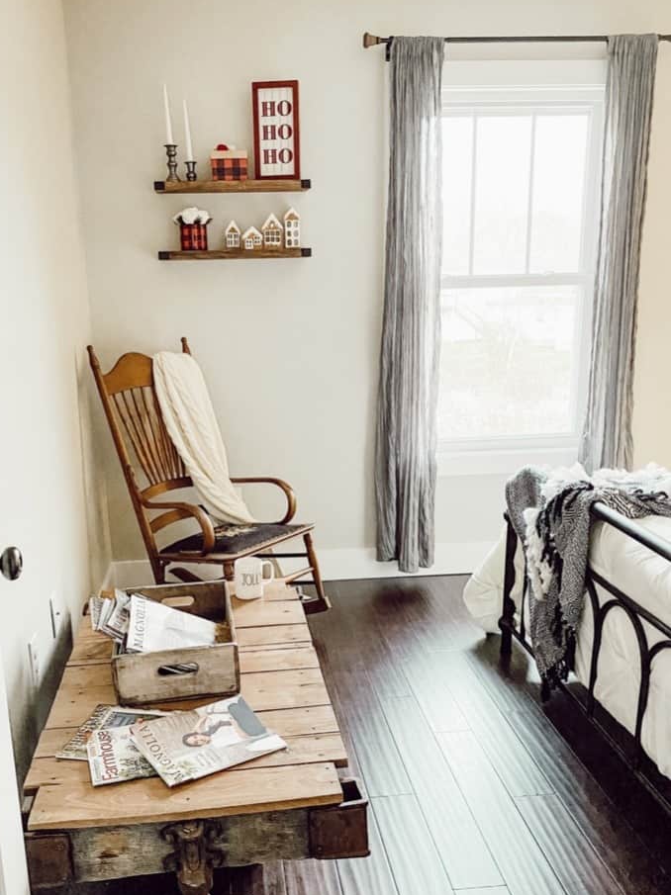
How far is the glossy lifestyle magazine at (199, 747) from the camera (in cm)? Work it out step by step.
Edge pixels: (131, 731), (286, 748)
Actual size: about 33.2 cm
Apparent size = sqrt((286 - 131)^2 + (748 - 731)^2) = 156 px
Focal length: about 840 px
Depth = focal length * actual size / apparent size = 840 * 33.2 / 156 = 178.8 cm
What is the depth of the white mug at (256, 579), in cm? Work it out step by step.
Edge pixels: (253, 557), (253, 600)
Actual size: about 13.3 cm
Apparent size = 600 - 557 = 43 px
Depth = focal length * actual size / apparent size = 840 * 13.3 / 43 = 259.8 cm
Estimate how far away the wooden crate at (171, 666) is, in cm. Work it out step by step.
Edge pixels: (112, 656), (238, 655)
Actual size: about 29.3 cm
Apparent size = sqrt((238 - 112)^2 + (656 - 655)^2) = 126 px
Depth = focal length * actual size / apparent size = 840 * 29.3 / 126 = 195.3 cm
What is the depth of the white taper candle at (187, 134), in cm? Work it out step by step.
Edge pixels: (185, 100), (190, 161)
Actual size: about 23.9 cm
Apparent size = sqrt((190 - 185)^2 + (161 - 100)^2) = 61 px
Depth = focal length * actual size / apparent size = 840 * 23.9 / 61 = 329.1 cm
